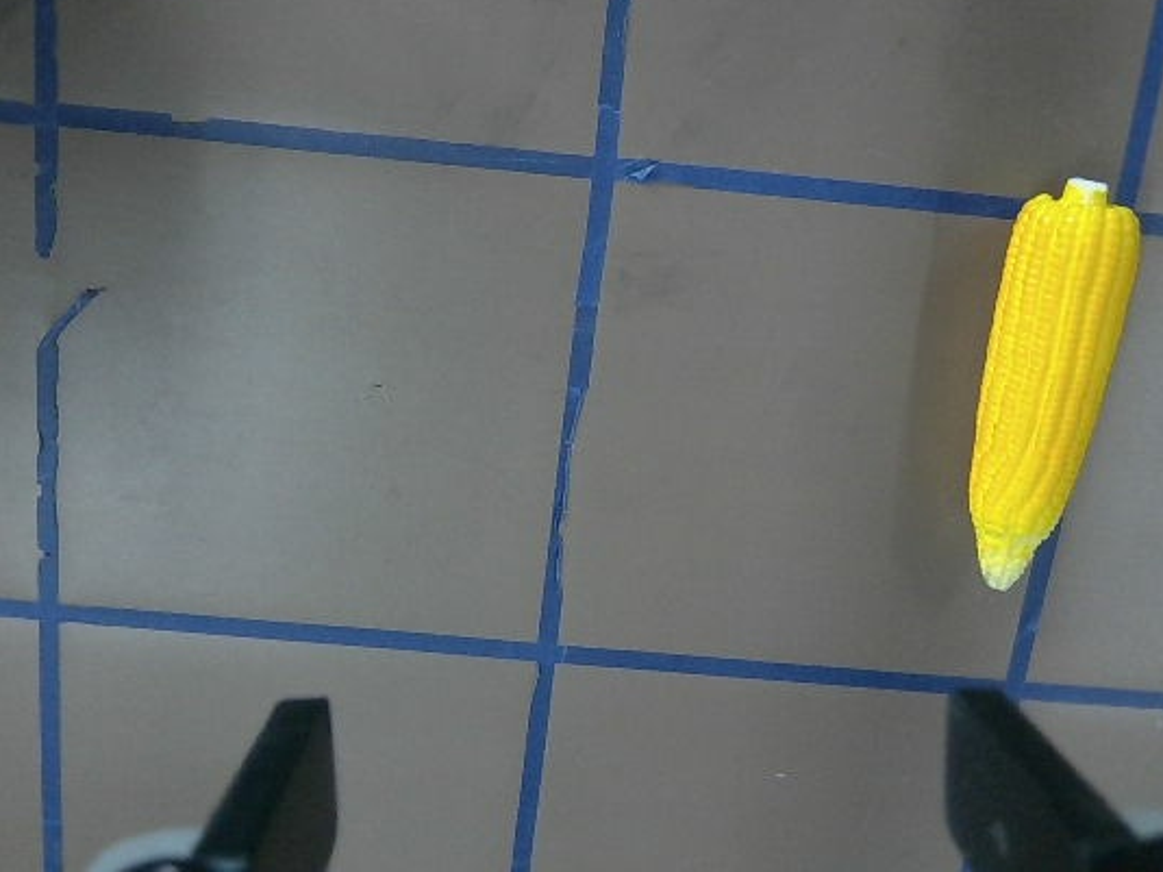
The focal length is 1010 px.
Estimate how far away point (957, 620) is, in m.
0.503
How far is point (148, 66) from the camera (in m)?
0.435
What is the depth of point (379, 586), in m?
0.493
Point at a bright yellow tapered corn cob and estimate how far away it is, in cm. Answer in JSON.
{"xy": [1072, 246], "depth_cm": 41.4}
